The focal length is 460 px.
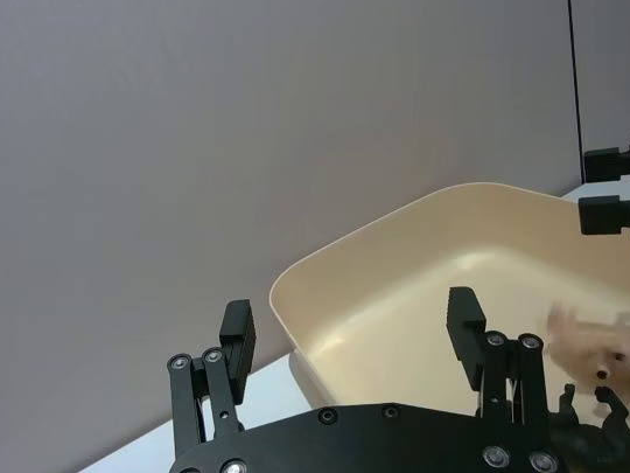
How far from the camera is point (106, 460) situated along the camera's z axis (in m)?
0.372

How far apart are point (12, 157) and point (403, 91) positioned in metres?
0.302

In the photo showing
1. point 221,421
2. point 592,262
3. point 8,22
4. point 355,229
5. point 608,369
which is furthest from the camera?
point 355,229

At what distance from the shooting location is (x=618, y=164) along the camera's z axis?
0.264 m

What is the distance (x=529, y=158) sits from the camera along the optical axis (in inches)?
19.50

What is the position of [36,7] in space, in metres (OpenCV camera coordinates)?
(-0.168, -0.138, 0.274)

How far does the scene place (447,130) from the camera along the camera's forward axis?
0.437 m

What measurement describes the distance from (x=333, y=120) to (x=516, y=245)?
0.685 feet

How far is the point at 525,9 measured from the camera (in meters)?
0.433

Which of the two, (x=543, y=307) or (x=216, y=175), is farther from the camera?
(x=543, y=307)

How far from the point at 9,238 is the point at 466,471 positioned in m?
0.311

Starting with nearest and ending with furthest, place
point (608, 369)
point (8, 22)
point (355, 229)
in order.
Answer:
point (8, 22) → point (608, 369) → point (355, 229)

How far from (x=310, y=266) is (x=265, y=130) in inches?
4.82

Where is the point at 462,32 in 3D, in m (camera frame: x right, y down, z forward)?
(0.136, -0.189, 0.410)

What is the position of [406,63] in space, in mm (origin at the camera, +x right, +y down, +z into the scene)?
(81, -152, 395)

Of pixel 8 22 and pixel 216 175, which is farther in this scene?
pixel 216 175

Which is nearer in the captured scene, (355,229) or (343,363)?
(343,363)

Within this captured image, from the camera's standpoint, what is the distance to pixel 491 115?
17.89 inches

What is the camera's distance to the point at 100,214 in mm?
325

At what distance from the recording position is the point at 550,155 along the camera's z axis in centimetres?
50.8

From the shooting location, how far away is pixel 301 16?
0.344 metres

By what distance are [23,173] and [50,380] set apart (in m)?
0.152

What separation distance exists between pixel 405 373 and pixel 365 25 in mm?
281
